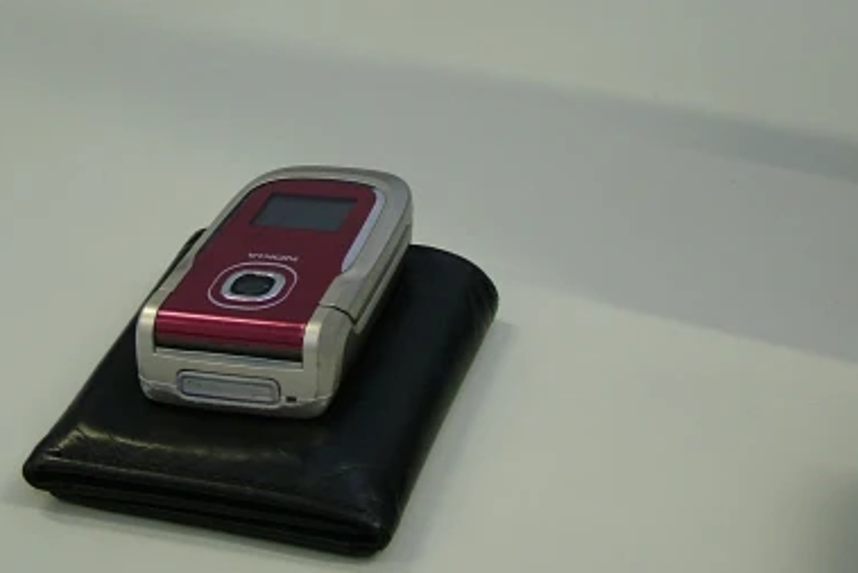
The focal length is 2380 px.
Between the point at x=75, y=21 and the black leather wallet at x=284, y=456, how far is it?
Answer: Approximately 29 cm.
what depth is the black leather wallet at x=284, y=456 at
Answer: 52 cm from the camera.
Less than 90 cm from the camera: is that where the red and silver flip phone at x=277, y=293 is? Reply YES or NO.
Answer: YES
